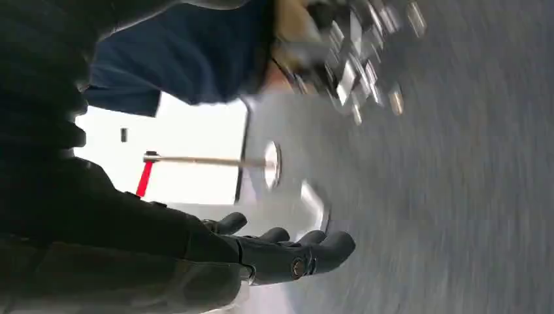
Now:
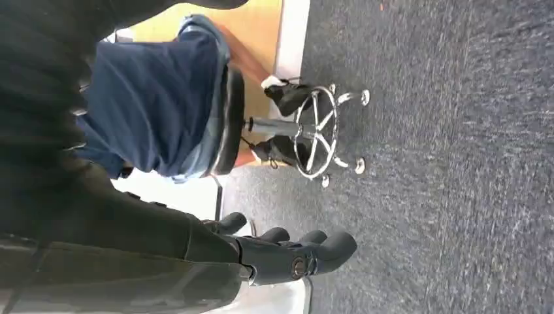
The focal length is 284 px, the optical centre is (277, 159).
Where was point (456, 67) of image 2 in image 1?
out of view
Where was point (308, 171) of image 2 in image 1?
[342, 106]
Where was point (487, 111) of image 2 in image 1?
out of view
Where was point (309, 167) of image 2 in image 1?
[344, 102]
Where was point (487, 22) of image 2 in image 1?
out of view
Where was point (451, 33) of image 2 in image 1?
out of view
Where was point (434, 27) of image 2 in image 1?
out of view
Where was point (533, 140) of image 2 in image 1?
out of view
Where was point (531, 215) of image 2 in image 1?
out of view
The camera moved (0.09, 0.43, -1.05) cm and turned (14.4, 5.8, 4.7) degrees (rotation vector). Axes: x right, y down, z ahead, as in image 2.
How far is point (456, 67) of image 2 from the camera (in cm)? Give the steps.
Same point in image 1: out of view, so can't triangulate
Estimated depth ≈ 62.5 cm
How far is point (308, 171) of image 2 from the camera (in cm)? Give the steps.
Same point in image 1: (342, 106)
Lens distortion: small
Without the rotation = (342, 106) rotated by (-14.4, -5.8, -4.7) degrees = (310, 174)
Shift in y = 174 - 171 = 3 px, too small to triangulate
Estimated depth ≈ 118.8 cm
